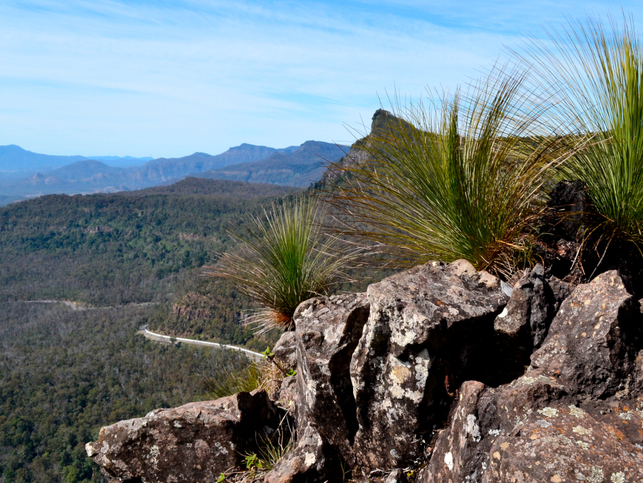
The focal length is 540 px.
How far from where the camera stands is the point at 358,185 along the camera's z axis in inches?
189

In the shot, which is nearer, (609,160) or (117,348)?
(609,160)

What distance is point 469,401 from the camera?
300 cm

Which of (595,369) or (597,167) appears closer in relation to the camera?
(595,369)

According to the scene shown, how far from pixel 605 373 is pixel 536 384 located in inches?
14.1

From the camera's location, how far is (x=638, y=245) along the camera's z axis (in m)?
3.78

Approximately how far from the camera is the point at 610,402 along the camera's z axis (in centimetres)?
274

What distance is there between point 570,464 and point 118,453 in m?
3.80

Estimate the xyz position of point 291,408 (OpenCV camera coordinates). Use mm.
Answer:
(-267, 1490, 4887)

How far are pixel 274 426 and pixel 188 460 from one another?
2.49 ft

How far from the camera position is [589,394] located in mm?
2773

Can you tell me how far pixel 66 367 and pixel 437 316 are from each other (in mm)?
66959

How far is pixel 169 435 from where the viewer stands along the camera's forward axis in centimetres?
470

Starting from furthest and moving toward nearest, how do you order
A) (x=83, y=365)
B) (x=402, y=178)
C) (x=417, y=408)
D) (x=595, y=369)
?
(x=83, y=365)
(x=402, y=178)
(x=417, y=408)
(x=595, y=369)

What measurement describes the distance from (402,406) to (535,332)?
3.07 ft

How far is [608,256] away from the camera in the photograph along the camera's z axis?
3.78 metres

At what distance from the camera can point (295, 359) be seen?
5.41 m

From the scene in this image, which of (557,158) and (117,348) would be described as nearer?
(557,158)

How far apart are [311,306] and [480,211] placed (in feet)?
6.55

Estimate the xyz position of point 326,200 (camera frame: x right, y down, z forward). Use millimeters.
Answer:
(46, -361, 4673)

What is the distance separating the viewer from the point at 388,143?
439cm

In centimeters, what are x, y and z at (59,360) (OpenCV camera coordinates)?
(-3050, 1379, 6447)

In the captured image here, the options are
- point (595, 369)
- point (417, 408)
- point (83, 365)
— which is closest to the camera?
point (595, 369)
